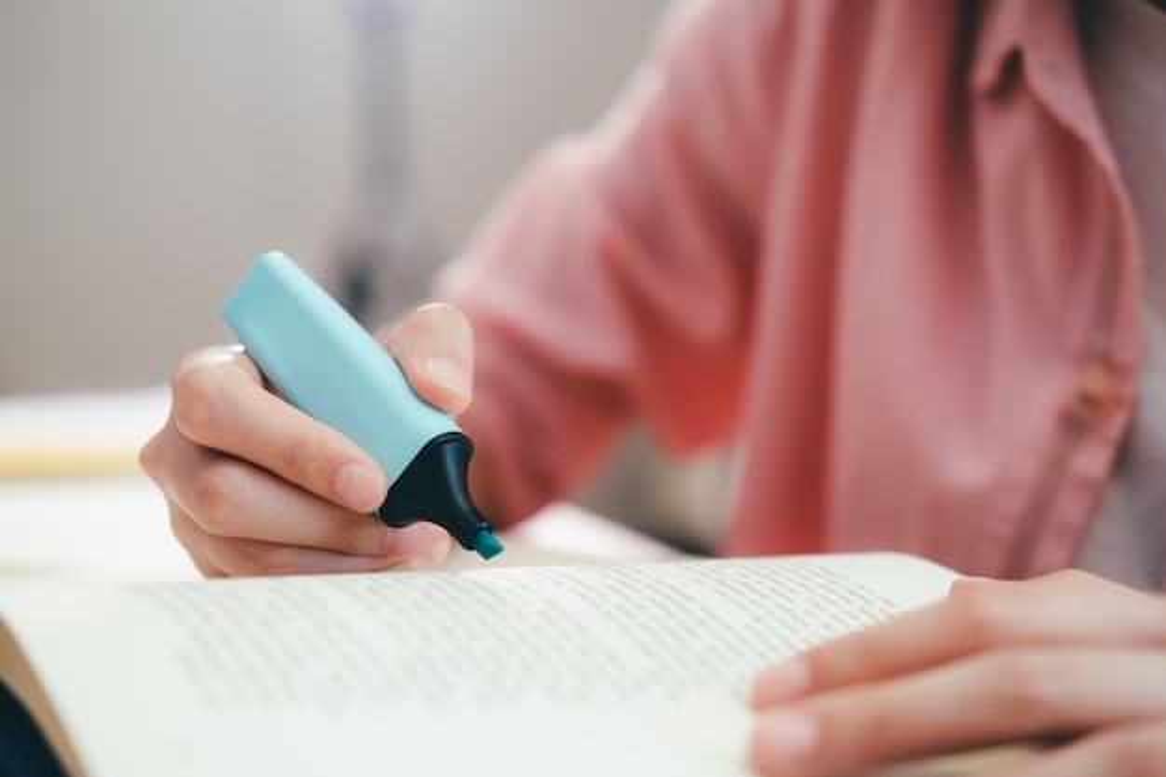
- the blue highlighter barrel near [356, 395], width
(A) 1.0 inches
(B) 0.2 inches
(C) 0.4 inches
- (A) 1.0 inches
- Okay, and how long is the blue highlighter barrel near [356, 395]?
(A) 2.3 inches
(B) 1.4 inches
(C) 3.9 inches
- (C) 3.9 inches
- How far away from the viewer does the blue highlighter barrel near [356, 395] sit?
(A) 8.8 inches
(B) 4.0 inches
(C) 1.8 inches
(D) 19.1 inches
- (D) 19.1 inches
